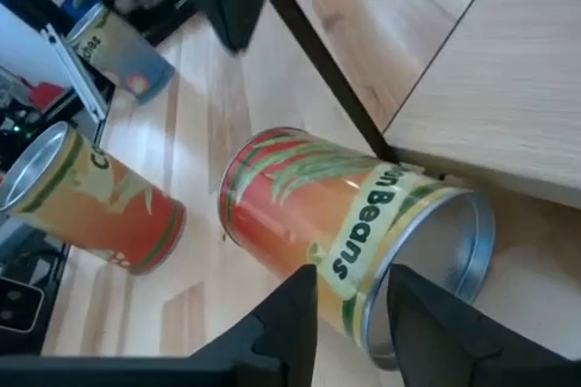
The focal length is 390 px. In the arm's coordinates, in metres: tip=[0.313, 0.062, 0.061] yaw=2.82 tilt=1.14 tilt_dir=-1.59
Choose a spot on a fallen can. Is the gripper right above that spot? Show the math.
Fallen can: pixel (342, 243)
Where the gripper would land: (359, 289)
Error right in the image ~ -0.003 m
Error up in the image ~ 0.015 m
Image right, in the arm's axes = (cos(yaw), sin(yaw)) = (cos(2.82), sin(2.82)) = (-0.949, 0.316)
Image up, in the arm's axes = (-sin(yaw), cos(yaw)) = (-0.316, -0.949)
Move = error right * image right + error up * image up = -0.003 * (-0.949, 0.316) + 0.015 * (-0.316, -0.949) = (-0.002, -0.015) m
Goal = tip + move = (0.313, 0.062) + (-0.002, -0.015) = (0.311, 0.047) m
Length of the move = sqrt((-0.002)**2 + (-0.015)**2) = 0.015 m
Lined up (within 0.02 m)? 0.015 < 0.02, so yes
